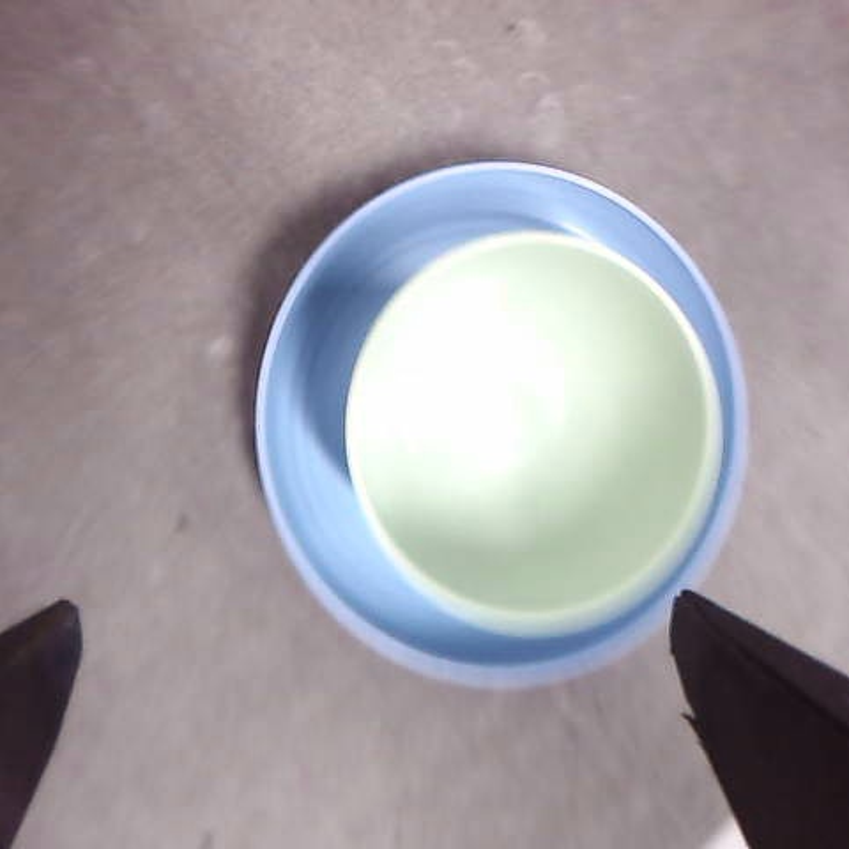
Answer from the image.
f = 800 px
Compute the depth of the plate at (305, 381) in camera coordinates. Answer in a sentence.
It's about 304 millimeters away.
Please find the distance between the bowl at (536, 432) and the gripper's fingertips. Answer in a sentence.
Distance is 223 millimeters.
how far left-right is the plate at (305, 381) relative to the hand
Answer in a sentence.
My estimate is 29 millimeters to the left.
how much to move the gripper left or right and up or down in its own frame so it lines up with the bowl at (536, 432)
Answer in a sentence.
It's 65 millimeters to the right and 49 millimeters down.
